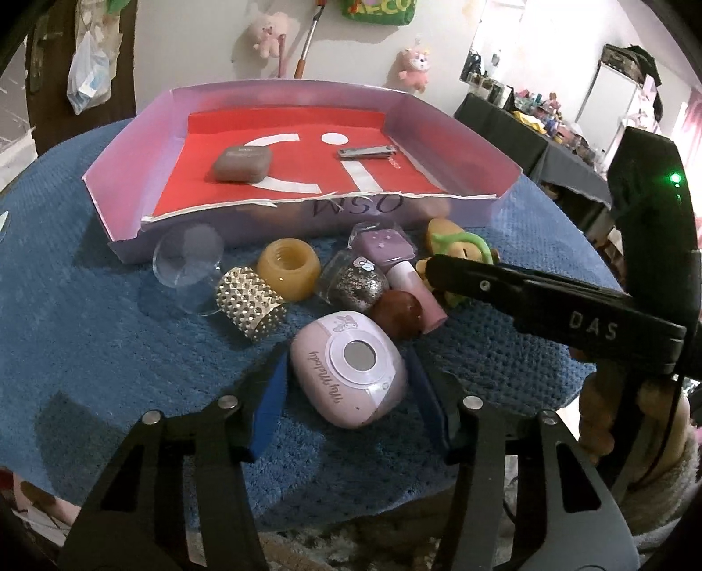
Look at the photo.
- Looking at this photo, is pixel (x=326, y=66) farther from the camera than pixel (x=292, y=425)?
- yes
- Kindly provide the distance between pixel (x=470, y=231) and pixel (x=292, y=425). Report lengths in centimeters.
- 21.0cm
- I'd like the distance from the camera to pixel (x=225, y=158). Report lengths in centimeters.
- 19.4cm
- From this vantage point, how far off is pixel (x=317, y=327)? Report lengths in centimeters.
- 11.1cm
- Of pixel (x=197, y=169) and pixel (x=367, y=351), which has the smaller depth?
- pixel (x=367, y=351)
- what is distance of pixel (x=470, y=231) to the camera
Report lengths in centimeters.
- 22.4cm
